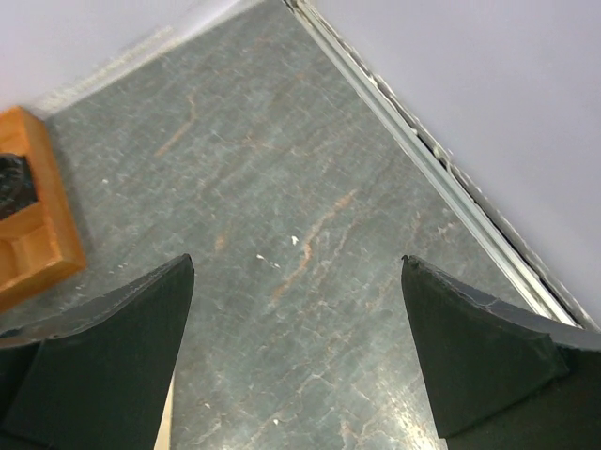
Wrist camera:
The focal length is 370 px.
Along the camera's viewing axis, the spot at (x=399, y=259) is 43.4 cm out.
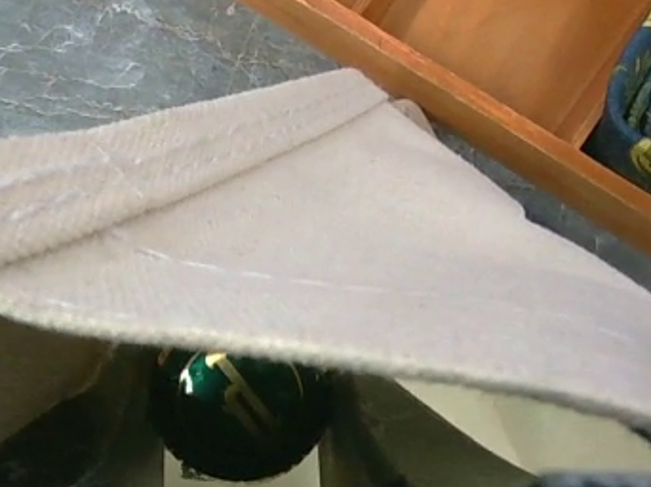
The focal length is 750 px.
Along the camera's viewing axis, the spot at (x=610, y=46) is 29.0 cm out.
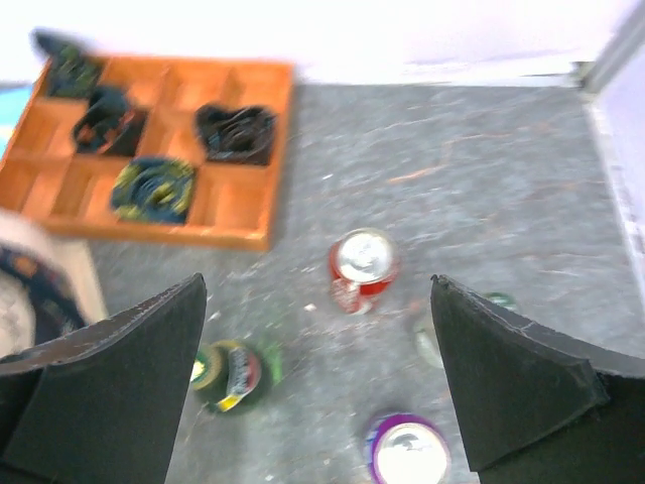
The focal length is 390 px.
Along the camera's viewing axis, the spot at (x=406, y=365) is 43.0 cm out.
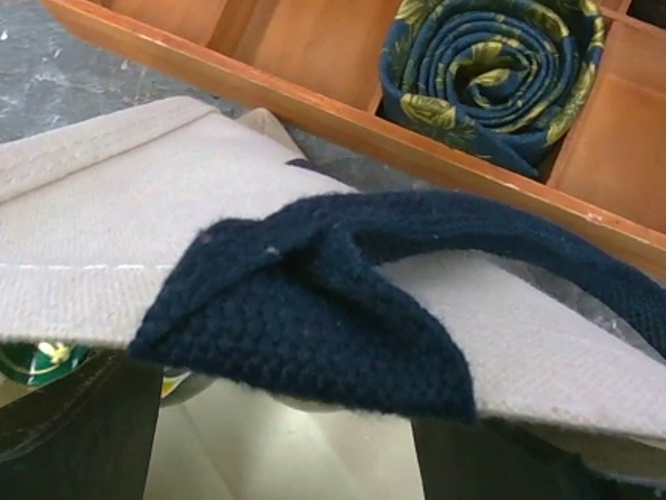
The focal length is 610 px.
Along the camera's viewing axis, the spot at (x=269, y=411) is 30.6 cm out.
